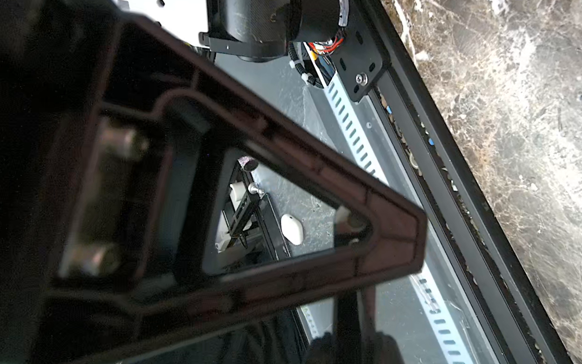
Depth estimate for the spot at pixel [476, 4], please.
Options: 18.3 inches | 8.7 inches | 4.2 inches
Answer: 8.7 inches
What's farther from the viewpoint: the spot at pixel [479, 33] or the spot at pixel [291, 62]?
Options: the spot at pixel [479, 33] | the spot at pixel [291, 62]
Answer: the spot at pixel [291, 62]
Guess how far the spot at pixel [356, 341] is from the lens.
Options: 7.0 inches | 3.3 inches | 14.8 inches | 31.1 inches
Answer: 3.3 inches
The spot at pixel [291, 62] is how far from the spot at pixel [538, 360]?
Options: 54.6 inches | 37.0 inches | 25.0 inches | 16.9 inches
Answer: 16.9 inches
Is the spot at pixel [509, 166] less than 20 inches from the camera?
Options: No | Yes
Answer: Yes
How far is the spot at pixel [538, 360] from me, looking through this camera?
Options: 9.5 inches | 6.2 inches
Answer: 9.5 inches
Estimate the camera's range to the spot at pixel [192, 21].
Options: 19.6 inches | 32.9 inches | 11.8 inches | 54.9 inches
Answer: 11.8 inches
